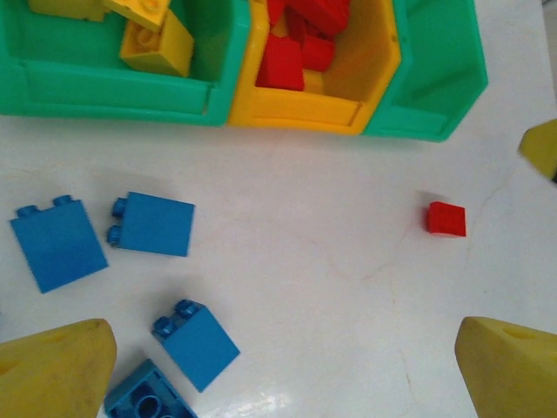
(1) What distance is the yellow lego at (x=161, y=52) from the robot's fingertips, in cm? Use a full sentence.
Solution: The gap between the jaw tips and the yellow lego at (x=161, y=52) is about 18.7 centimeters.
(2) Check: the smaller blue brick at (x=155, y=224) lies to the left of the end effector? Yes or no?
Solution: Yes.
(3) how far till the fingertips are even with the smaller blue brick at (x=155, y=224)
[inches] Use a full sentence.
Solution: Along the gripper's pointing direction, the smaller blue brick at (x=155, y=224) lies ahead of the fingertips by 4.0 inches.
